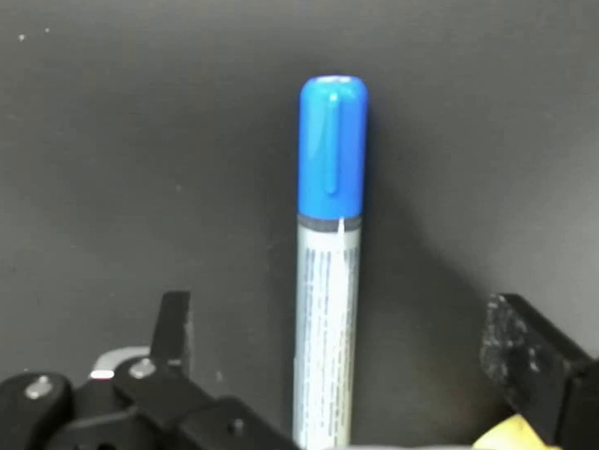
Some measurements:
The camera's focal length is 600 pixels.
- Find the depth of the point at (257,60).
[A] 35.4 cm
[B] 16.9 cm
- [B] 16.9 cm
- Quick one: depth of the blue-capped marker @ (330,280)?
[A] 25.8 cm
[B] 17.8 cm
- [B] 17.8 cm
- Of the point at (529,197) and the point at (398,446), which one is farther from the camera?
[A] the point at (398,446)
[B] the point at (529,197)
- [A] the point at (398,446)
